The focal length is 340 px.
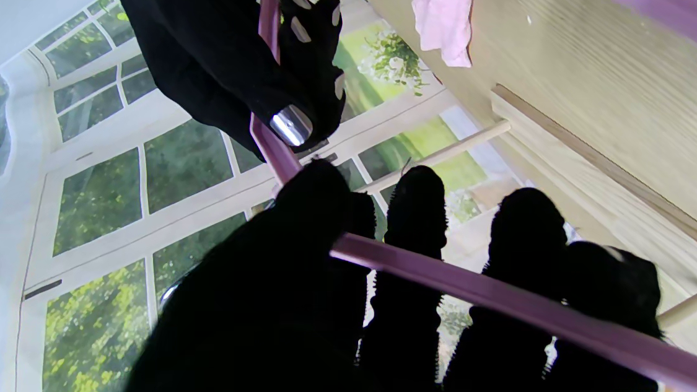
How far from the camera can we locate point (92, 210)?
680 mm

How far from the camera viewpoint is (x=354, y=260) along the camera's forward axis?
86 millimetres

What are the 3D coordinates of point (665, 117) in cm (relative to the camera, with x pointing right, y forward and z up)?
(21.3, 21.7, 5.2)

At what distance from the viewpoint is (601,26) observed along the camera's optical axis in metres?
0.23

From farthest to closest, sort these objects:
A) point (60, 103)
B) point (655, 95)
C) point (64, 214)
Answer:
point (60, 103) → point (64, 214) → point (655, 95)

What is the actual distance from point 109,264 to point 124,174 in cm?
20.8

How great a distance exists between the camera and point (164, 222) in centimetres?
63.1

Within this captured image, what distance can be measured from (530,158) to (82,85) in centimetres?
106.0

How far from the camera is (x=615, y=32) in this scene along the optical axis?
0.720 ft

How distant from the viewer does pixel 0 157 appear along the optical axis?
0.81 meters

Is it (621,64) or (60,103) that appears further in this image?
(60,103)

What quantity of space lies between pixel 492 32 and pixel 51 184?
0.89 m

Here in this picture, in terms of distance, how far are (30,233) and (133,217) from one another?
21.5 centimetres

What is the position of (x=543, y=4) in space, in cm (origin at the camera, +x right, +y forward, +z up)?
(15.5, 26.2, 15.2)

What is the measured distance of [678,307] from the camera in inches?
10.02

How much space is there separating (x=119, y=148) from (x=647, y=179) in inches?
35.39

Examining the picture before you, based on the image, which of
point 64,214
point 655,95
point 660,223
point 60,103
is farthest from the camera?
point 60,103

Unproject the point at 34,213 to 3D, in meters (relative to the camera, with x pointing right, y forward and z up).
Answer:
(-0.633, 0.699, -0.035)

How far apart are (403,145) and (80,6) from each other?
1.19 meters

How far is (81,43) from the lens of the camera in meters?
1.00

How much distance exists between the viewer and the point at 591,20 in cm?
23.1

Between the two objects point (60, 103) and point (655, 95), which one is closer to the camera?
point (655, 95)
